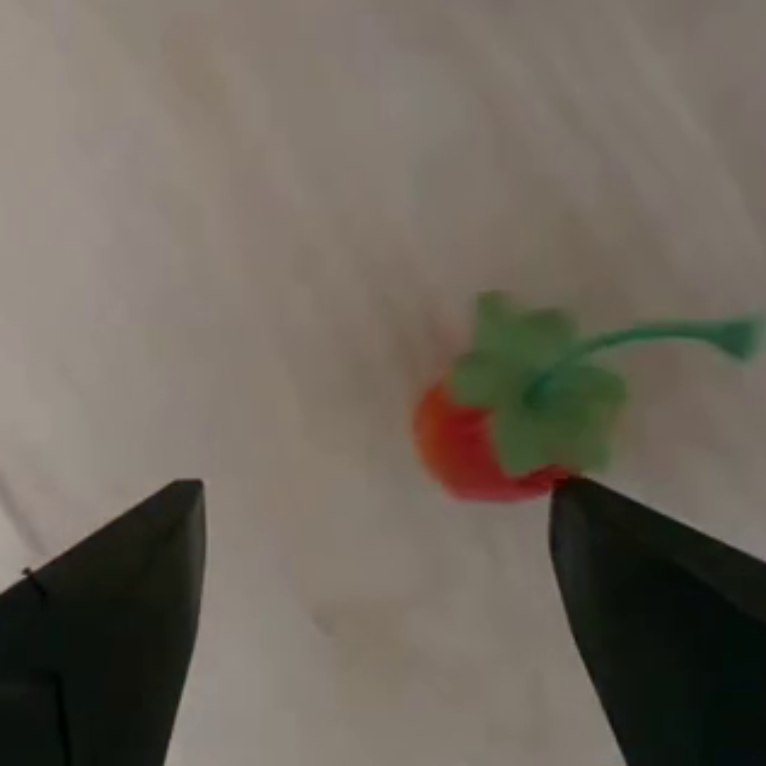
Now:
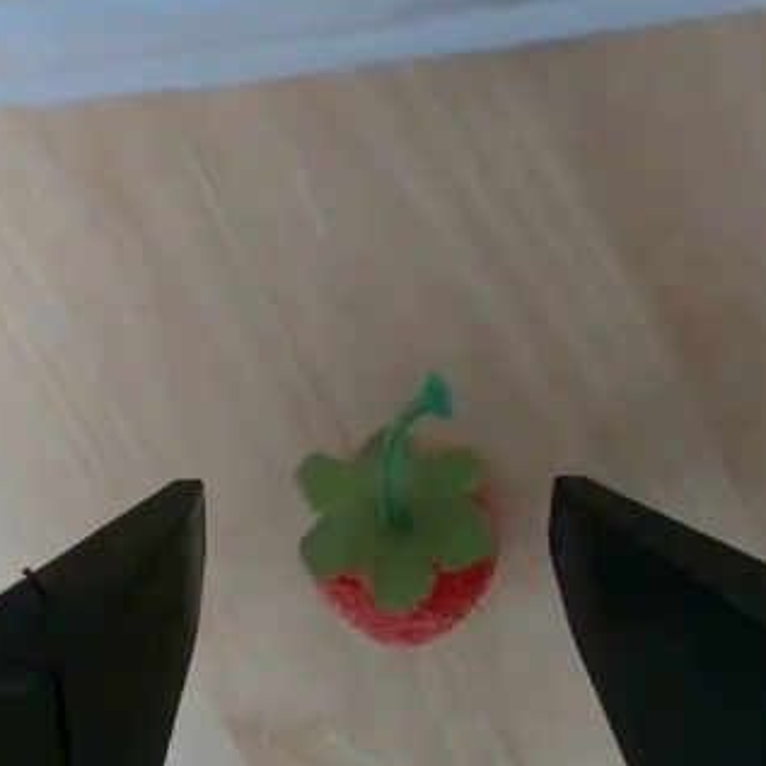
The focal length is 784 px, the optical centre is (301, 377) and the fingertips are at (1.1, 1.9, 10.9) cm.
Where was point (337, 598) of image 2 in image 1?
[435, 466]
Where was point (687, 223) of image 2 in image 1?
out of view
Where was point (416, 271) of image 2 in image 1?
[503, 152]
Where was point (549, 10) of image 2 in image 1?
out of view
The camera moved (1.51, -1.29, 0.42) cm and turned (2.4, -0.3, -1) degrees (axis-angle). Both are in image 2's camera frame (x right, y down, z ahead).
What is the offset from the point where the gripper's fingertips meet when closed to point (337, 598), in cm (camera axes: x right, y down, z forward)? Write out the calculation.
Match in image 1: (435, 466)
Lens distortion: small
Corrected for the turn = (435, 466) rotated by (-2.4, 0.3, 1) degrees = (438, 502)
Parallax in x = 438 - 337 = 101 px
Pixels from centre = 438 - 301 = 137 px
Depth = (focal length × move right - pixels from centre × move ahead) / parallax = (784 × 1.51 - 137 × 0.42) / 101 = (1183.84 - 57.54) / 101 = 1126.3 / 101 = 11.2 cm
Right of the camera = (x - centre x) × depth / focal length = (337 - 301) × 11.2 / 784 = 0.5 cm
Down from the camera = (y - centre y) × depth / focal length = (598 - 377) × 11.2 / 784 = 3.2 cm
Offset = (right, down, depth) - fingertips = (0.5, 3.2, 11.2) - (1.1, 1.9, 10.9) = (-0.6, 1.3, 0.3) cm
Is that point where the fingertips would close? maybe
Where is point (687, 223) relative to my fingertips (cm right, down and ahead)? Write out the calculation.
Match in image 1: out of view, so can't triangulate
Depth by eye ≈ 10.0 cm
Right of the camera = (x - centre x) × depth / focal length = (687 - 301) × 10.0 / 784 = 4.9 cm
Down from the camera = (y - centre y) × depth / focal length = (223 - 377) × 10.0 / 784 = -2.0 cm
Offset = (right, down, depth) - fingertips = (4.9, -2.0, 10.0) - (1.1, 1.9, 10.9) = (3.8, -3.9, -0.9) cm
Is that point where the fingertips would close? no
